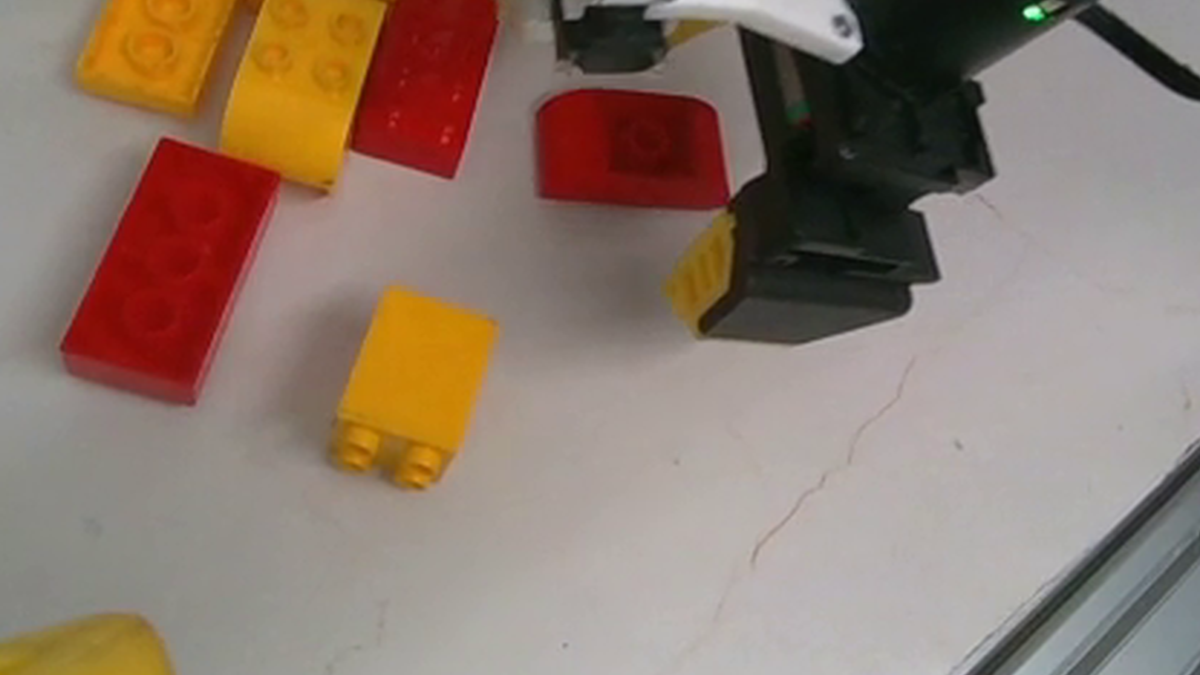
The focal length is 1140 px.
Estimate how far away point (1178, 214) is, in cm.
46.9
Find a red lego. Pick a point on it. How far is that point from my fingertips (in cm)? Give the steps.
Where the fingertips would meet: pixel (738, 671), depth ≈ 9.4 cm
Red lego: pixel (145, 336), depth ≈ 27.7 cm
Ahead = object depth - fingertip depth = 27.7 - 9.4 = 18.3 cm
Right of the fingertips ≈ -14.3 cm
Down from the fingertips ≈ -1.4 cm
Distance = √(ahead² + right² + down²) = √(18.3² + (-14.3)² + (-1.4)²) = 23.3 cm
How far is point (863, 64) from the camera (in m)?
0.262
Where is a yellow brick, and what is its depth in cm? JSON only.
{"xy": [151, 50], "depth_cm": 32.1}
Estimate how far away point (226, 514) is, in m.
0.288
